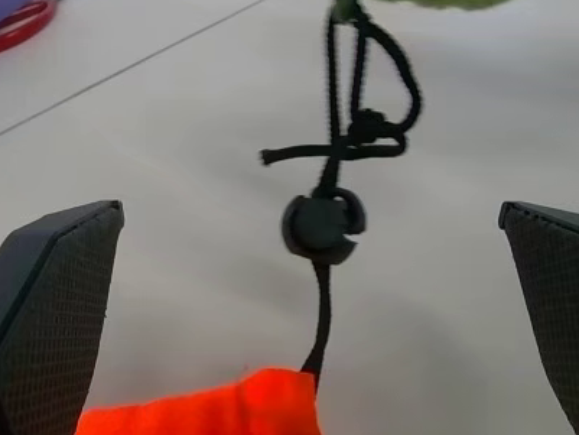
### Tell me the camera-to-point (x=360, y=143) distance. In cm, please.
about 13.3 centimeters

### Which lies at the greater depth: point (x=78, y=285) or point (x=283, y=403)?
point (x=283, y=403)

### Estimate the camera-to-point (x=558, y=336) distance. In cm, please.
about 8.8 centimeters

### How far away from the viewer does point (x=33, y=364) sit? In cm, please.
about 6.7 centimeters

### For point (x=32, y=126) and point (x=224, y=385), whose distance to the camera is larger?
point (x=32, y=126)

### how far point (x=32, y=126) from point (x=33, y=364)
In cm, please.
about 22.9 centimeters

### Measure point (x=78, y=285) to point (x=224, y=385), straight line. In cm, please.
about 8.2 centimeters

